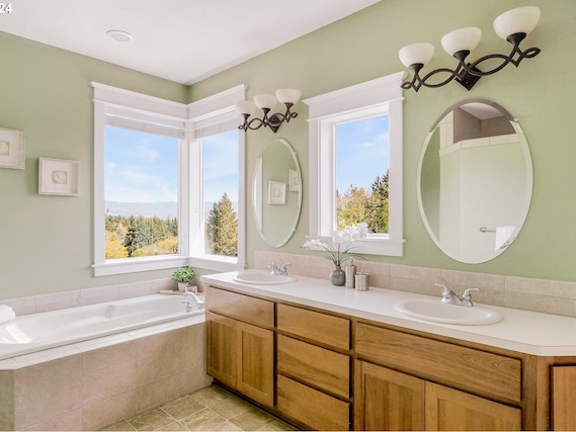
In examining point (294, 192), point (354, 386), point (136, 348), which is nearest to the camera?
point (354, 386)

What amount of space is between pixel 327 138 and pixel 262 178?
74cm

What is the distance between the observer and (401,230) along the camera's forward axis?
2294 mm

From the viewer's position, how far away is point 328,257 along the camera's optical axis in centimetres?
269

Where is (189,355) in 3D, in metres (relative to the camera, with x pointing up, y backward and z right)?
(-1.08, -2.76, -0.76)

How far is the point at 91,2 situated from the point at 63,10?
272mm

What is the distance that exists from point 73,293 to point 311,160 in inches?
94.2

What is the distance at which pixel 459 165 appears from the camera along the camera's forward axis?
2.09 metres

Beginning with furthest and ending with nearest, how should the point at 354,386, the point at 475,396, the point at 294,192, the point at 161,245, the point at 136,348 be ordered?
the point at 161,245
the point at 294,192
the point at 136,348
the point at 354,386
the point at 475,396

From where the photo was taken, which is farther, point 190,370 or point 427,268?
point 190,370

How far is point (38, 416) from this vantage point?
2075 mm

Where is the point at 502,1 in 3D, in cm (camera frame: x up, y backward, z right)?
(116, -192, 116)

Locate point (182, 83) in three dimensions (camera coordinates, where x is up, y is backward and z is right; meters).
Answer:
(1.46, -3.94, -1.16)

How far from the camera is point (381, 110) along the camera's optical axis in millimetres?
2495

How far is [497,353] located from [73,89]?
12.0 ft

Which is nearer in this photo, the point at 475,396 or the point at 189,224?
the point at 475,396

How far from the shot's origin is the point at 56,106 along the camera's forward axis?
3.08 meters

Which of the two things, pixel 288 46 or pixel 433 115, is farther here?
pixel 288 46

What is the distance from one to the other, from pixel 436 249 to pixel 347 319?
0.72 meters

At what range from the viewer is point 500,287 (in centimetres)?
190

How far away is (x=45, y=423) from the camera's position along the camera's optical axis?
2.09 m

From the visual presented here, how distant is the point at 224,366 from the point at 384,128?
2.09m

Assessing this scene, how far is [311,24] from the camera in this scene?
2.72 meters
